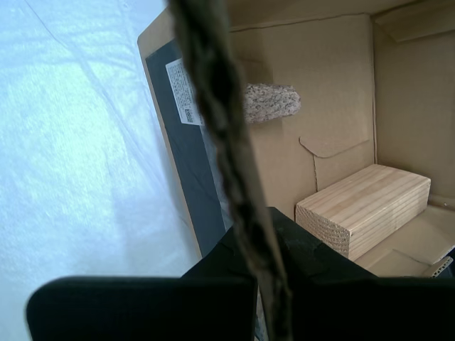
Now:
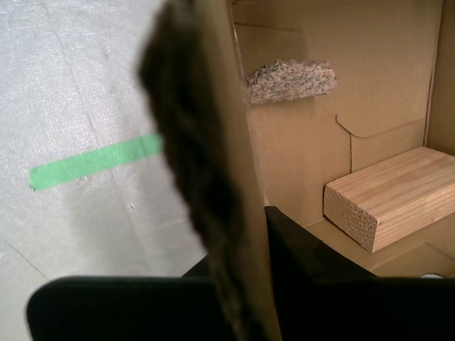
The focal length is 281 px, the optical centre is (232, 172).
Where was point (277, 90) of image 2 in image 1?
[249, 112]
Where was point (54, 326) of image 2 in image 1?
on the gripper
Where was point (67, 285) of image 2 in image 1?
on the gripper
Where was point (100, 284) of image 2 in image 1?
on the gripper
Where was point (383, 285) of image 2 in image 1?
on the gripper
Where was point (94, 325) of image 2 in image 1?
on the gripper
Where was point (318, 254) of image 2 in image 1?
on the gripper
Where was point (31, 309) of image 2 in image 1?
on the gripper
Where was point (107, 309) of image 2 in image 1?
on the gripper
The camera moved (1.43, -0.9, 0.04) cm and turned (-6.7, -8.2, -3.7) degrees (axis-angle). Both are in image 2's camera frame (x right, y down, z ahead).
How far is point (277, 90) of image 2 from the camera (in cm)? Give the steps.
In image 1: (249, 112)
Lens distortion: small
Without the rotation = (249, 112) rotated by (6.7, 8.2, 3.7) degrees = (296, 78)
Disparity in x = 296 − 277 = 19 px
Pixels from centre = 296 − 232 = 64 px
Depth = (focal length × move right − pixels from centre × move ahead) / disparity = (281 × 1.43 − 64 × 0.04) / 19 = (401.83 − 2.56) / 19 = 399.27 / 19 = 21.0 cm
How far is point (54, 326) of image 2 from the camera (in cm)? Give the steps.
In image 1: it moves with the camera, so can't triangulate
Depth by eye ≈ 3.6 cm
